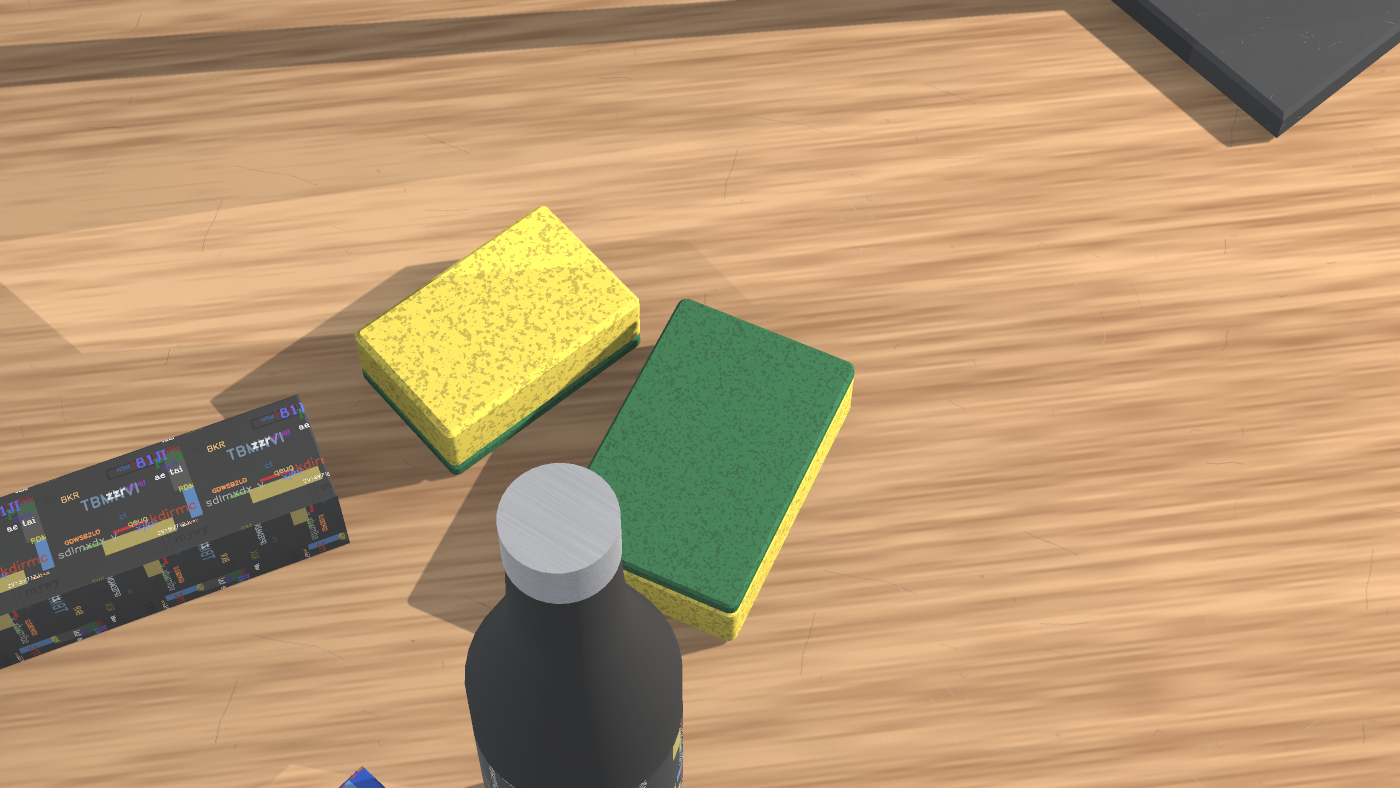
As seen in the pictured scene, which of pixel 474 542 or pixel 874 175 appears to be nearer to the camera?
pixel 474 542

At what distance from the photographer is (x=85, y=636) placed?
813 millimetres

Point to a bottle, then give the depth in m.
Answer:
[572,650], 0.610 m

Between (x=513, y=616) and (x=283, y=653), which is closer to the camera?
(x=513, y=616)

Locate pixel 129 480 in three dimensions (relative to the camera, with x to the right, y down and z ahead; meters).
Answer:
(-0.191, 0.029, 0.804)

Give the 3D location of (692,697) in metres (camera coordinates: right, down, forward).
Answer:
(-0.003, 0.102, 0.805)

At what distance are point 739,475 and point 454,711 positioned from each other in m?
0.124

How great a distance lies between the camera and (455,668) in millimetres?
810

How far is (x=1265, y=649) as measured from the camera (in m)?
0.815

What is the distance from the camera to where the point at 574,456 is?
0.851 meters

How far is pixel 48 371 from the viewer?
34.15 inches

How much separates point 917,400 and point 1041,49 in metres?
0.169

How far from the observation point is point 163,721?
0.800 meters

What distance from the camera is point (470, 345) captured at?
83.9cm

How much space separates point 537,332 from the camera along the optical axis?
84.2 centimetres

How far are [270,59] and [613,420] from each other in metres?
0.226

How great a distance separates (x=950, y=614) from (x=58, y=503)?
0.302 metres

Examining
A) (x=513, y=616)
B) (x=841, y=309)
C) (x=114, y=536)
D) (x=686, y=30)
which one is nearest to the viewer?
(x=513, y=616)
